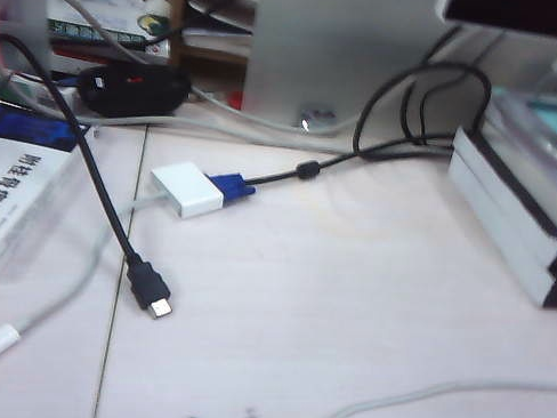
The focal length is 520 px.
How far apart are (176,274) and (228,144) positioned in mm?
213

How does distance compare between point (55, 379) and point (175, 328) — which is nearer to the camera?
point (55, 379)

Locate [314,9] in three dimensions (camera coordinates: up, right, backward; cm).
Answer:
(20.2, 3.6, -53.6)

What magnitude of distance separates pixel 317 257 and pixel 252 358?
0.12 m

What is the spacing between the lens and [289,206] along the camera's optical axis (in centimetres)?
47.3

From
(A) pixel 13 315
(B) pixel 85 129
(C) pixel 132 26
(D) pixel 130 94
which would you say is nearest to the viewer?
(A) pixel 13 315

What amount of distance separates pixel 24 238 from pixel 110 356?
0.13 m

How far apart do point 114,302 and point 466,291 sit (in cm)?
27.0

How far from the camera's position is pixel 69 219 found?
40.0 cm

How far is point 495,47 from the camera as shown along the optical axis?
537 mm

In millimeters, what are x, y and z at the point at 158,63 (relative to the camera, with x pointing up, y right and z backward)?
(162, -134, -585)

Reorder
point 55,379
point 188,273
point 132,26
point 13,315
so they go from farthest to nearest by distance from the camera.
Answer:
point 132,26, point 188,273, point 13,315, point 55,379

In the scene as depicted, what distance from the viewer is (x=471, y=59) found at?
0.55m

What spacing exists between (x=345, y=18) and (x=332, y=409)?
398 millimetres

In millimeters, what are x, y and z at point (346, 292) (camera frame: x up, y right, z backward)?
(-63, 51, -389)

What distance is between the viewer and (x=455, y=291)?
414 mm

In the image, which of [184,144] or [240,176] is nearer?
[240,176]

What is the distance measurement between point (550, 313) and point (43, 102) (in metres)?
0.50

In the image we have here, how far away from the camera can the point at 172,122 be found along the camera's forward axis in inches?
21.48

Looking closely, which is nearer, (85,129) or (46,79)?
(46,79)

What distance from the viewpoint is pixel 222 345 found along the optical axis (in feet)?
1.07

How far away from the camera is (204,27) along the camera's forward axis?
59.9cm

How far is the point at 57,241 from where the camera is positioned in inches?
14.89
